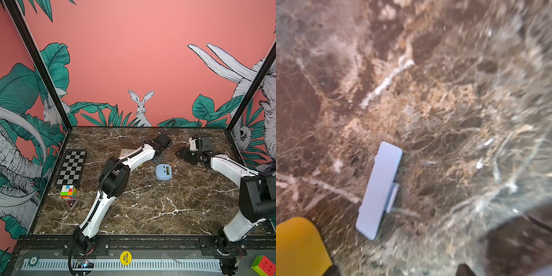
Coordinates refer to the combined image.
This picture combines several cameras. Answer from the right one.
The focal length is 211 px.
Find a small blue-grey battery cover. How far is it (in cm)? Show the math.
Location: (379, 190)
Opposite edges: (366, 237), (395, 145)
Apparent size = sqrt((395 - 366)**2 + (237 - 145)**2) = 96 px
True size ~ 6.1 cm
Distance = focal length * true size / apparent size = 211 * 6.1 / 96 = 13.4 cm
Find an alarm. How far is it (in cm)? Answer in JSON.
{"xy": [298, 268], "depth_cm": 12.6}
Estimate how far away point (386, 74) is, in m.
0.133
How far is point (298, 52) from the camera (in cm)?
15.1
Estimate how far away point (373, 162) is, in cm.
13.8
